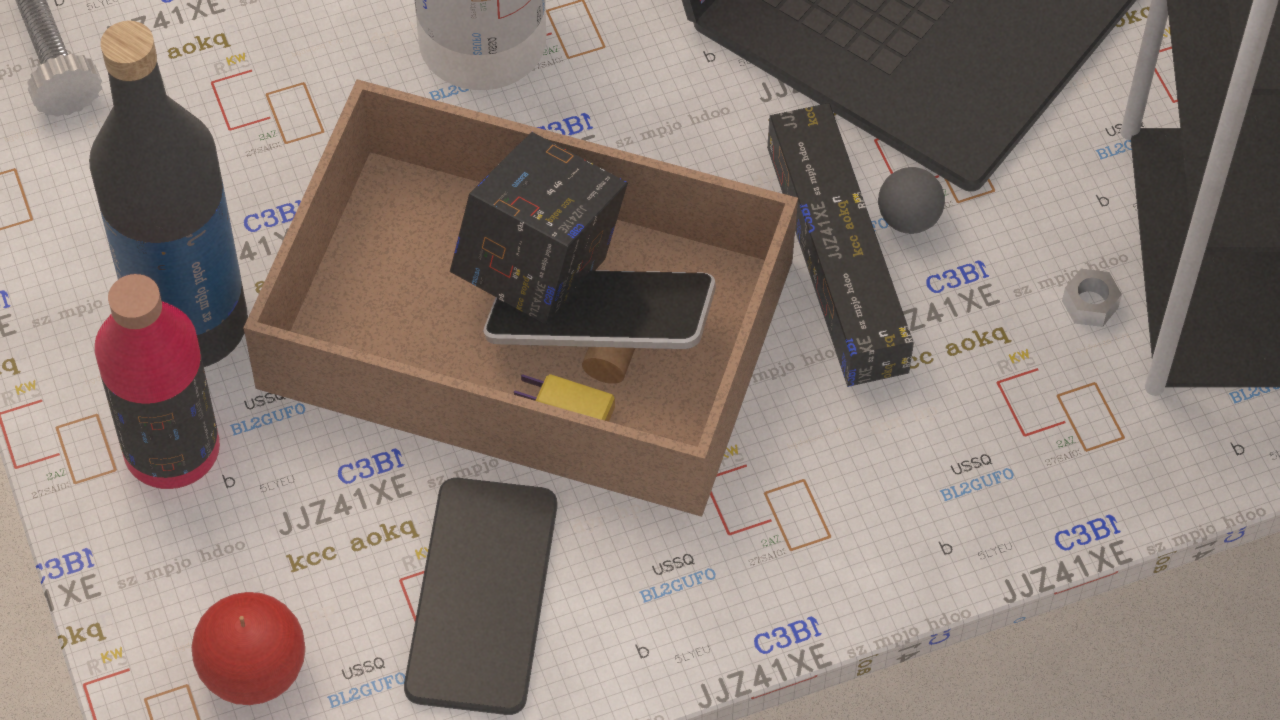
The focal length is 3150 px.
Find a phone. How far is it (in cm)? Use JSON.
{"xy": [481, 596], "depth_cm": 193.5}
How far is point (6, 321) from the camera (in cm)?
204.5
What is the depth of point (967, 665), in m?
2.866
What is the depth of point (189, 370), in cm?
188.7
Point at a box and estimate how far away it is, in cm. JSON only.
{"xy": [537, 226], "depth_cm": 195.8}
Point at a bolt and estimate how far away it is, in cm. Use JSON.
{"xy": [57, 68], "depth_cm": 209.1}
